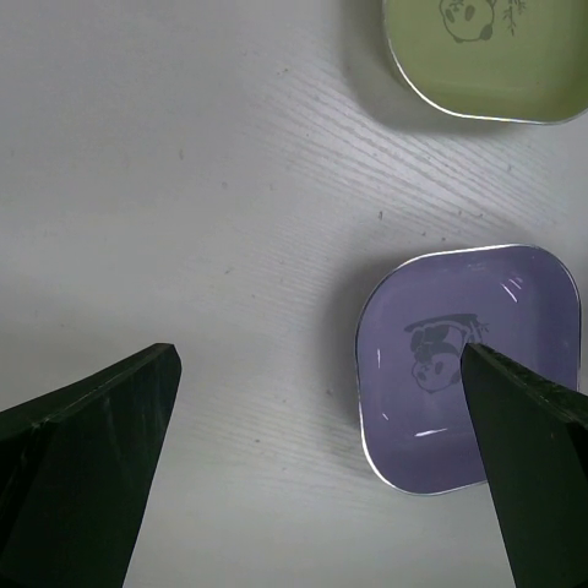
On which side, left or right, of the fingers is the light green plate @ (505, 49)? right
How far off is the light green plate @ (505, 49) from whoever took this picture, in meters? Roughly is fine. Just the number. 0.28
